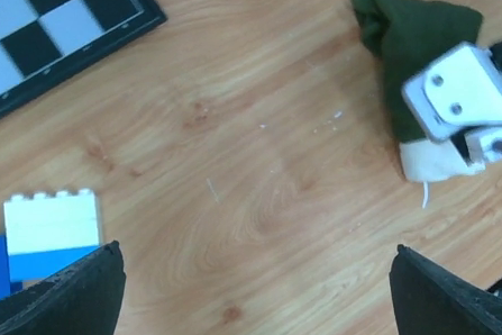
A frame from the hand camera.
what depth is the green fabric at <412, 28> at
In centimetres, please. Roughly is fine. 42
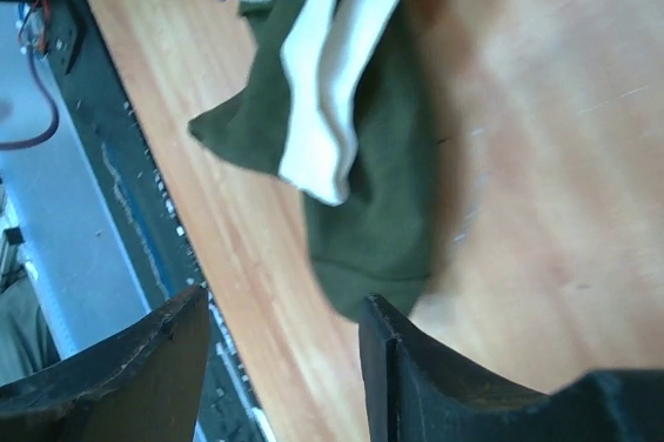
what depth is the green fabric at <368, 234> at
In centimetres, please. Roughly is fine. 24
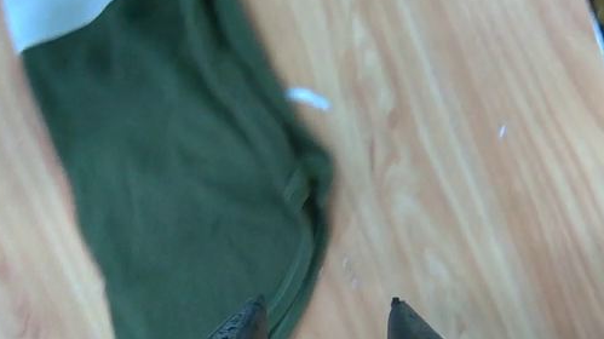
what depth is the green fabric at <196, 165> at
In centimetres, please. Roughly is fine. 23
